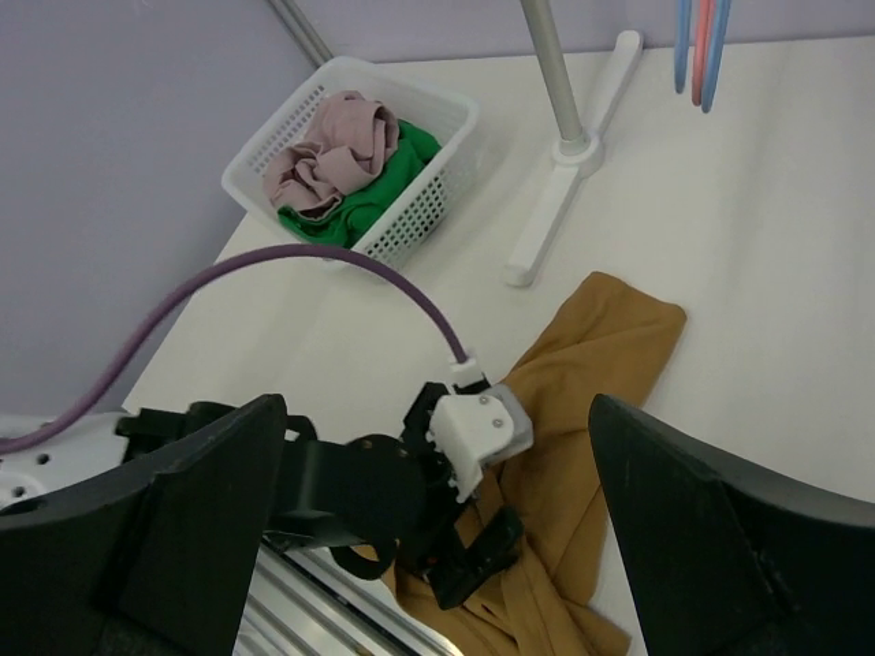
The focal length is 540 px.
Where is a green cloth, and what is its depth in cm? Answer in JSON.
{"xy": [350, 219], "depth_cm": 63.6}
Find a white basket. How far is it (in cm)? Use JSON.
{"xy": [435, 110], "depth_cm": 66.2}
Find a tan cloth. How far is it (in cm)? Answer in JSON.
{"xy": [609, 340], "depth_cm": 49.2}
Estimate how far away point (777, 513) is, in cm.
6.7
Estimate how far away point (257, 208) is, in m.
0.70
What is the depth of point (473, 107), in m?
0.60
